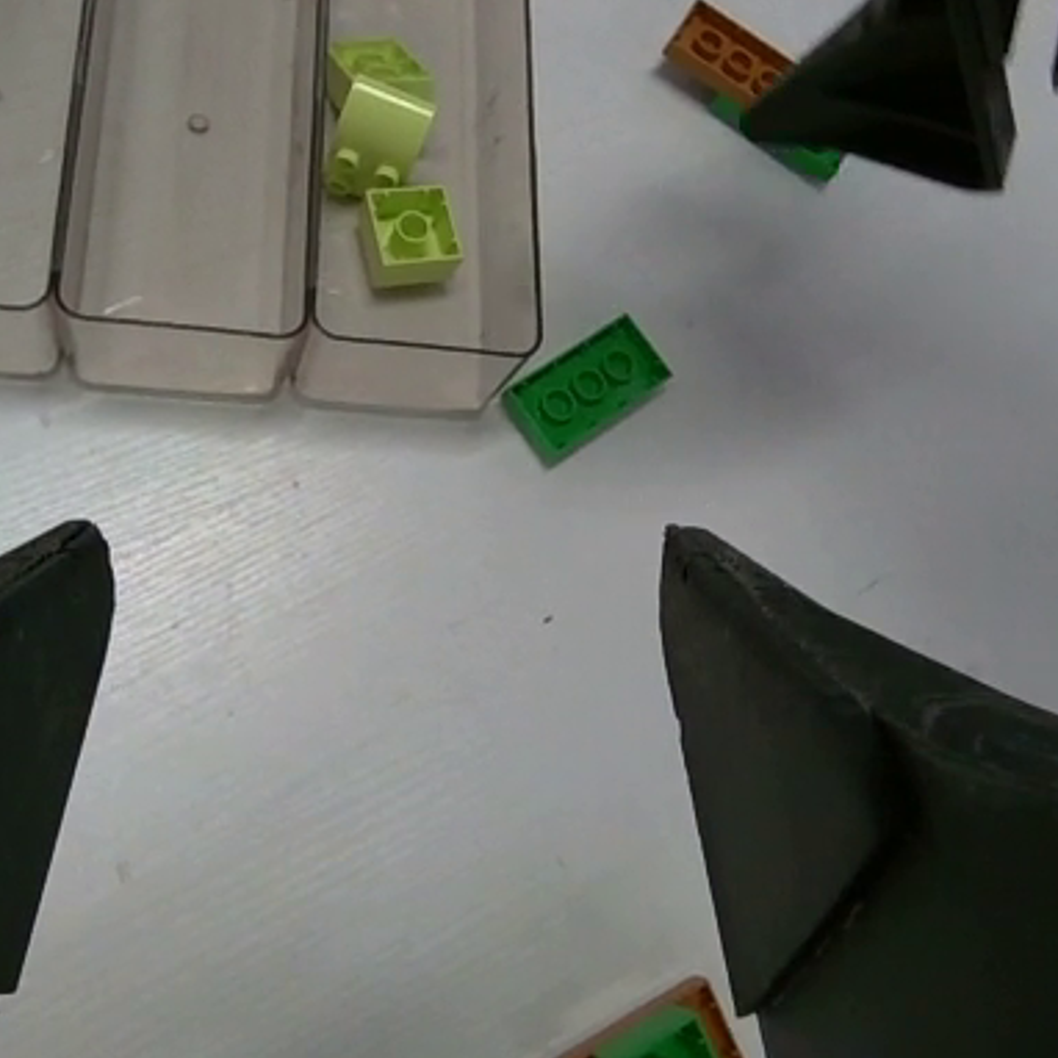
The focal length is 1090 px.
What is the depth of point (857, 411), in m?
0.46
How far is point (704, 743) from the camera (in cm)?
12.4
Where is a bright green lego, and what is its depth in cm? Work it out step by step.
Location: (414, 250)
Edge pixels: (405, 188), (415, 285)
Size in the image = √((415 - 405)² + (285 - 188)²) = 98 px
True size ≈ 3.7 cm
Depth = focal length × true size / size in the image = 1090 × 3.7 / 98 = 41.2 cm
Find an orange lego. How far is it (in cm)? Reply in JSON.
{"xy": [713, 51], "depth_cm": 48.0}
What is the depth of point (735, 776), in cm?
11.2
